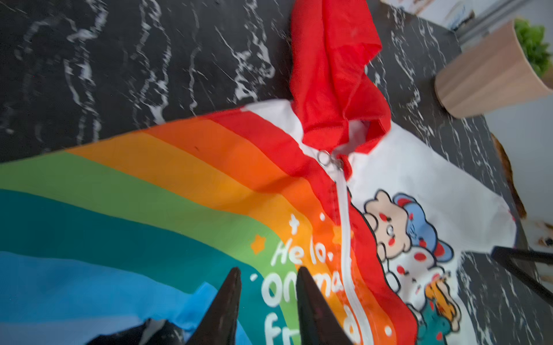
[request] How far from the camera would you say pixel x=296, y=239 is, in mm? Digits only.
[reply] 203
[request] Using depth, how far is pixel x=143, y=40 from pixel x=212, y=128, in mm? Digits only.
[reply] 121
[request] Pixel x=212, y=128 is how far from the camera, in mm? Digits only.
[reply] 197
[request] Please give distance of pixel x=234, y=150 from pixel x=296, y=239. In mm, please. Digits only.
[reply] 109
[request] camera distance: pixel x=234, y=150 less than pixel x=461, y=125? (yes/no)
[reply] yes
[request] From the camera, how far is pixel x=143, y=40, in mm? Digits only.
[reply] 209
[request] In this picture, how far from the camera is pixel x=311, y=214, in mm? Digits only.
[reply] 220
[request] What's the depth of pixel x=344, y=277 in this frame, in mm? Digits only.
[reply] 226
